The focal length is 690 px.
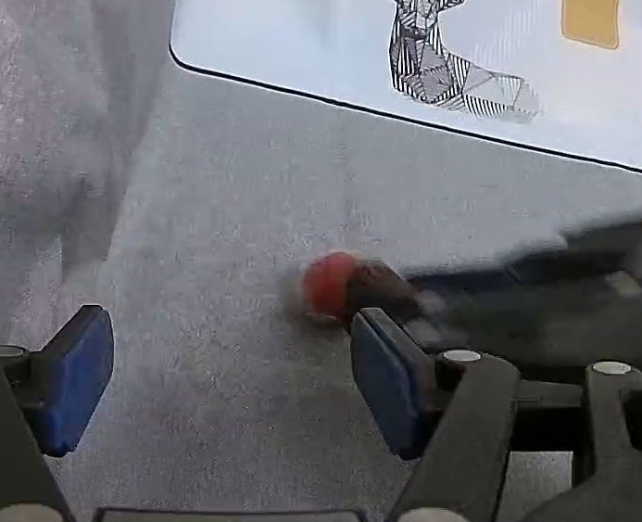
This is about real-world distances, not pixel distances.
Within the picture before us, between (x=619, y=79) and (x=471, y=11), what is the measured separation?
0.143 metres

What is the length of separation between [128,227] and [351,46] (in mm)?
243

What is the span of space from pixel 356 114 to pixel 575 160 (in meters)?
0.167

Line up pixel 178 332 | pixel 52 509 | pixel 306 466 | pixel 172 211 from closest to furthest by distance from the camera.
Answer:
pixel 52 509, pixel 306 466, pixel 178 332, pixel 172 211

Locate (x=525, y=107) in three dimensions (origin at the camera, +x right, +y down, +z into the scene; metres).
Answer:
(0.156, -0.111, 0.498)

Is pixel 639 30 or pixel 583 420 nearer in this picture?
pixel 583 420

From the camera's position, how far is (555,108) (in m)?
0.507

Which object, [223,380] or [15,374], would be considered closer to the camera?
[15,374]

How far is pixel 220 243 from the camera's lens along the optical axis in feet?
1.077

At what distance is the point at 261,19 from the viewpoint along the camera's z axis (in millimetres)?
471

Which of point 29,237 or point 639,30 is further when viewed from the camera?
point 639,30

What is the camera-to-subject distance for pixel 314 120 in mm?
419

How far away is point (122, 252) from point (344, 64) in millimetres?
236

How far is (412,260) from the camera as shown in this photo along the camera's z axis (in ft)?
1.168

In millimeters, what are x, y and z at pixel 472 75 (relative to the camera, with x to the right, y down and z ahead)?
(116, -136, 500)

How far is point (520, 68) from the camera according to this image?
0.515m

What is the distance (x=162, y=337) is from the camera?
28.3 cm

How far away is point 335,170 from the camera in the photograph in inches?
15.37

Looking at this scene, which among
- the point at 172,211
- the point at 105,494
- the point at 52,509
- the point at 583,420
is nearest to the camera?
the point at 52,509

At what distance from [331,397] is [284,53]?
26.6 centimetres

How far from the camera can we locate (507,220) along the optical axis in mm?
400

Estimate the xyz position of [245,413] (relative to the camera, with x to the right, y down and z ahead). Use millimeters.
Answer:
(-28, 60, 267)

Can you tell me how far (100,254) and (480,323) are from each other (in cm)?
19.2
